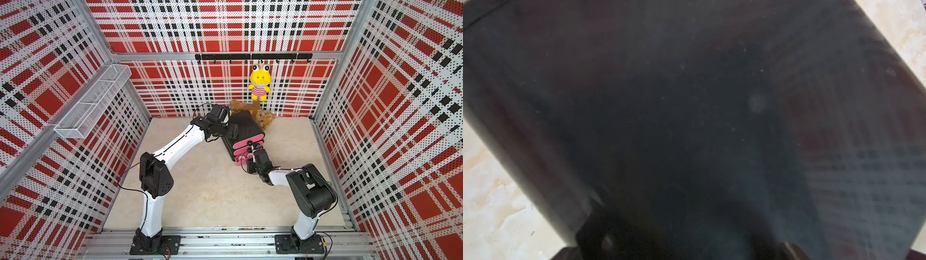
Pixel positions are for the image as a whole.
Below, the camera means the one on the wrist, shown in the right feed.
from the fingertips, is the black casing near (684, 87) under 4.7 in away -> yes
